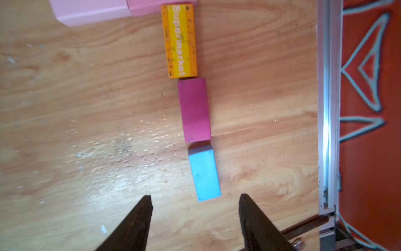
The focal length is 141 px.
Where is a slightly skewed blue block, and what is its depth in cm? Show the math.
Pixel: (205, 175)
Opposite edges: (199, 147), (211, 198)
Apparent size = √((211 - 199)² + (198 - 147)²) = 52 px
Real size ≈ 5.9 cm
Depth = focal length · real size / apparent size = 141 · 5.9 / 52 = 16.0 cm
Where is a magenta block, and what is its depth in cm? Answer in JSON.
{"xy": [194, 110], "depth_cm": 14.5}
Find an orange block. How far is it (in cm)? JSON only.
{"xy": [180, 41], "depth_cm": 13.2}
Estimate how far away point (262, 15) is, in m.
0.151
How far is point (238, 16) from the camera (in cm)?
14.8
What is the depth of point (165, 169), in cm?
17.1
